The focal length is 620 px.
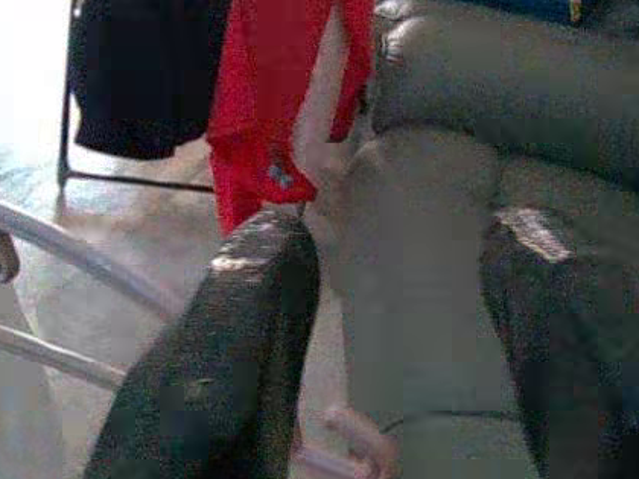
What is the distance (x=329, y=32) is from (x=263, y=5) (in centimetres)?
15.3

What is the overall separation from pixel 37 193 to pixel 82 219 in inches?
5.26

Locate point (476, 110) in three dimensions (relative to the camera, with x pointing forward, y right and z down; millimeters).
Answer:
(926, 244, -201)

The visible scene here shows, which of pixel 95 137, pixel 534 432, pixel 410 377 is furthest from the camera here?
pixel 95 137

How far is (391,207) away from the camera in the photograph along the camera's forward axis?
2.621 ft

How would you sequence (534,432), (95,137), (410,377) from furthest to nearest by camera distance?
(95,137) → (410,377) → (534,432)

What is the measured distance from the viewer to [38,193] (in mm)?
1331

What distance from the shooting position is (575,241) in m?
0.082

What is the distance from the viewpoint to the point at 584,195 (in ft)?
2.954

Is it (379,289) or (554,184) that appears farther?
(554,184)

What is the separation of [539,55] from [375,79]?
26.9cm

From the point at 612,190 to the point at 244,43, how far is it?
0.603 metres

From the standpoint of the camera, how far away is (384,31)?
0.984m

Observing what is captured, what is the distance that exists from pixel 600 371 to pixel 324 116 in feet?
3.084

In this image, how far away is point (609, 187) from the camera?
0.941 metres

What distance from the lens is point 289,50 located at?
0.836 meters

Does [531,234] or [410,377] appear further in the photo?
[410,377]

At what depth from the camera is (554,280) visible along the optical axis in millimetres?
72

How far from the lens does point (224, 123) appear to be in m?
0.799

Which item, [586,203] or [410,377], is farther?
[586,203]

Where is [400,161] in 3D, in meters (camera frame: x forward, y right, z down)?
(0.868, 0.117, -0.112)

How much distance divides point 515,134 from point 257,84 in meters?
0.416

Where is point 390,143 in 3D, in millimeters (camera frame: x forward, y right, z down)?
(901, 105, -143)
